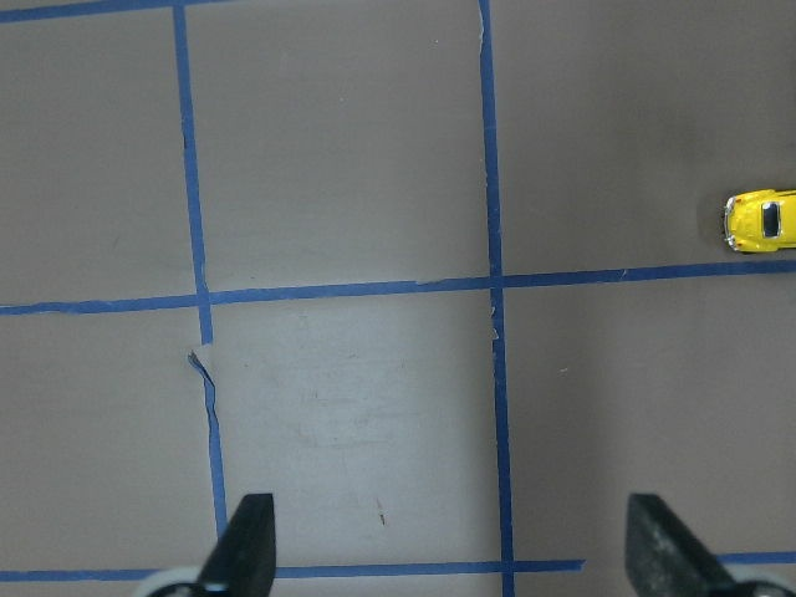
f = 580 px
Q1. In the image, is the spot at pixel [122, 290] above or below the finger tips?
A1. above

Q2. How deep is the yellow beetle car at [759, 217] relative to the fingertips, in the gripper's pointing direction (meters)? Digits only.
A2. 0.275

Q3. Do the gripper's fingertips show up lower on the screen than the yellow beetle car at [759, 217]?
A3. yes

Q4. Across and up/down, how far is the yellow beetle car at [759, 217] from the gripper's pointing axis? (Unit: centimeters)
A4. right by 25.2, then up by 9.1

